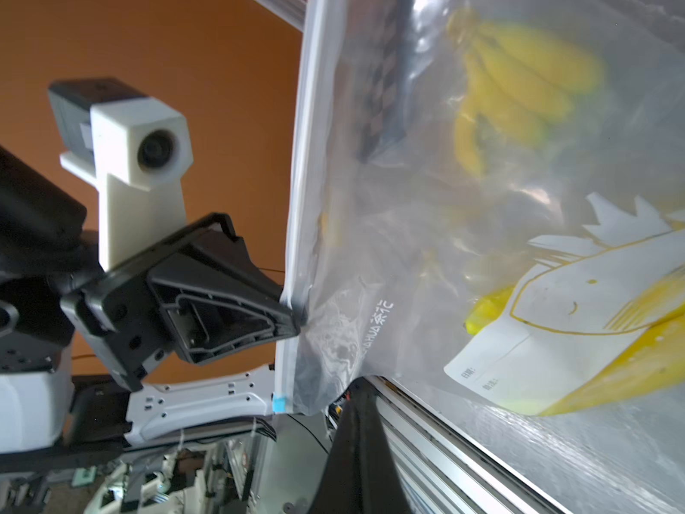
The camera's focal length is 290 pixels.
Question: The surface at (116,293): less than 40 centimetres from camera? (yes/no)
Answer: Yes.

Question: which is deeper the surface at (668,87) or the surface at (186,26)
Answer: The surface at (186,26).

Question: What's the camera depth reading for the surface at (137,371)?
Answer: 17.4 centimetres.

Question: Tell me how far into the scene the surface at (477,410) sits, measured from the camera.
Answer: 34.8 centimetres.

